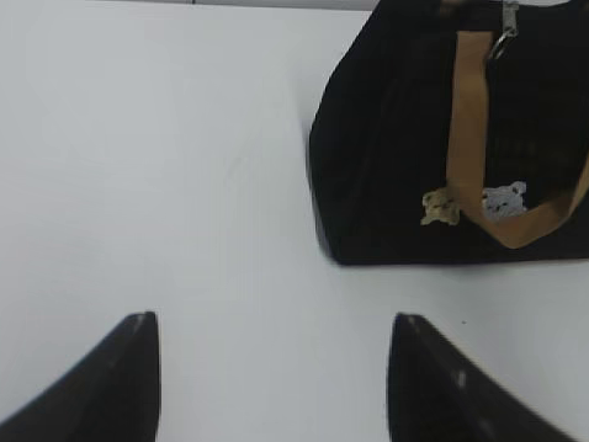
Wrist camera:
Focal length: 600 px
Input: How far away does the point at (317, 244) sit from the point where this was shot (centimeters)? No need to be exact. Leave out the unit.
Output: 46
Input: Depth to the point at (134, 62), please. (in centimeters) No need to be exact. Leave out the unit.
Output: 55
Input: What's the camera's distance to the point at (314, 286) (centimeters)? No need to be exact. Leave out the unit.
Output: 43
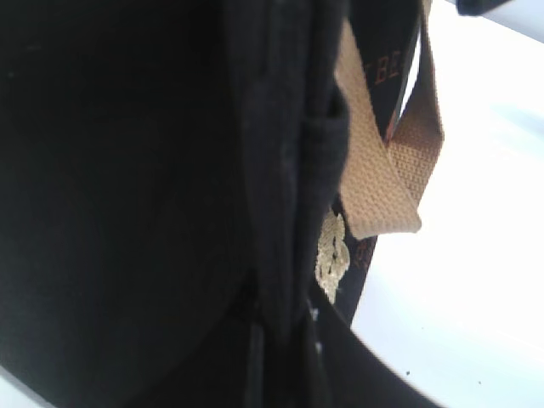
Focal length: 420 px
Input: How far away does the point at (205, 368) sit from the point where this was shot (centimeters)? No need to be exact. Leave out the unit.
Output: 7
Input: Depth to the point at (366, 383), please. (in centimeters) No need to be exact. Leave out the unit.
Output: 7
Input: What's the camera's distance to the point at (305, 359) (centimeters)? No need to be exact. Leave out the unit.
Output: 7
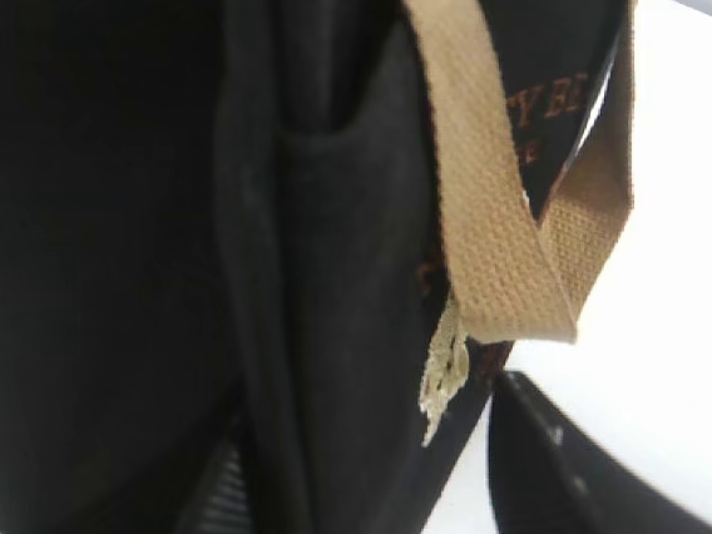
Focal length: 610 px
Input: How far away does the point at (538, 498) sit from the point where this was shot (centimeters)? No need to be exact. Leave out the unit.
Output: 9
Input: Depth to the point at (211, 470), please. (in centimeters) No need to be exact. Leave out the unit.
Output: 8
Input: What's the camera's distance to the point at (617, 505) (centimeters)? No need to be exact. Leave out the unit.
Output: 7
